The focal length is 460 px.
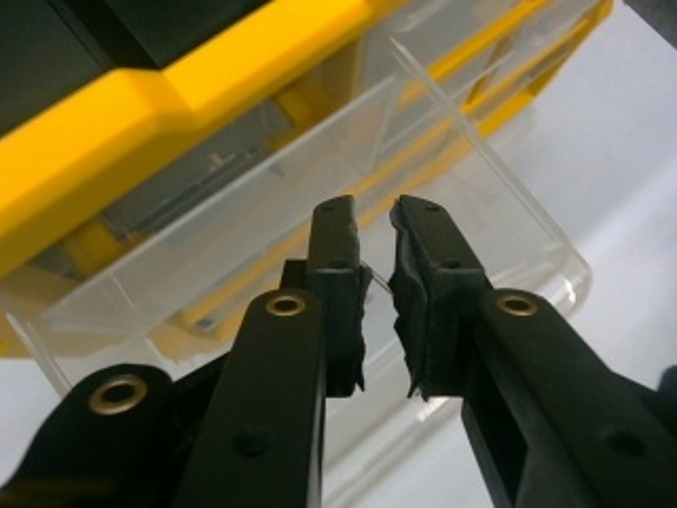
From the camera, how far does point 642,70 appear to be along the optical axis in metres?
0.472

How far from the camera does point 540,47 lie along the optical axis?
0.306 meters

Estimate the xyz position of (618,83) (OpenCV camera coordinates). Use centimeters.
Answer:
(29.1, -17.7, 46.9)

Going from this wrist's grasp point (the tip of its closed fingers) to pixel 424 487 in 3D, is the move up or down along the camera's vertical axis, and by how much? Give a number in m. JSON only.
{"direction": "down", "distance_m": 0.199}

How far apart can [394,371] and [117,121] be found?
0.340 metres

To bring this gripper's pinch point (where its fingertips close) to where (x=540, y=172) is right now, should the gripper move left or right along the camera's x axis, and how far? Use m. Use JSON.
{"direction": "right", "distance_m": 0.192}

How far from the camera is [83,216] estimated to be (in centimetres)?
11.0

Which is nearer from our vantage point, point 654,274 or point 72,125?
point 72,125

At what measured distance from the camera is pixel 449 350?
87 mm

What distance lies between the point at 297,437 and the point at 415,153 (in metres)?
0.300

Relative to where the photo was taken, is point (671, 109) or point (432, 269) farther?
point (671, 109)

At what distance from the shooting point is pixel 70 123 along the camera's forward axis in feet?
0.328

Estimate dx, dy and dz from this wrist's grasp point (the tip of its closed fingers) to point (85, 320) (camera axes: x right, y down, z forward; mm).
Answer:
(-78, 23, 22)

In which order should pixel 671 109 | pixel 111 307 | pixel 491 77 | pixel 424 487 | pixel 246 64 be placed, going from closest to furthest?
pixel 246 64 → pixel 111 307 → pixel 491 77 → pixel 424 487 → pixel 671 109

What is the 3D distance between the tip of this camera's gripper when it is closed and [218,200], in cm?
4.2

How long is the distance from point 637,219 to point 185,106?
0.466m

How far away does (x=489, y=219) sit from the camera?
433mm

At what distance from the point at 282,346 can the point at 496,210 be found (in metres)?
0.403

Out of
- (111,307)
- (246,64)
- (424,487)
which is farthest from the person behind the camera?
(424,487)

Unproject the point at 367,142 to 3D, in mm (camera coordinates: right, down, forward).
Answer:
(11, -42, 172)

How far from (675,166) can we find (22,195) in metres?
0.545

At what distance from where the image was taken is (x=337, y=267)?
89 millimetres

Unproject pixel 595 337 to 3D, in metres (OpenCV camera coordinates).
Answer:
(0.235, 0.076, 0.413)

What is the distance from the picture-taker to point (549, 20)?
10.68 inches

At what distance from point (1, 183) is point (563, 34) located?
1.137ft

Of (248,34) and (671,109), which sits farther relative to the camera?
(671,109)

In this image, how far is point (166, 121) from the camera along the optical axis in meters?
0.105
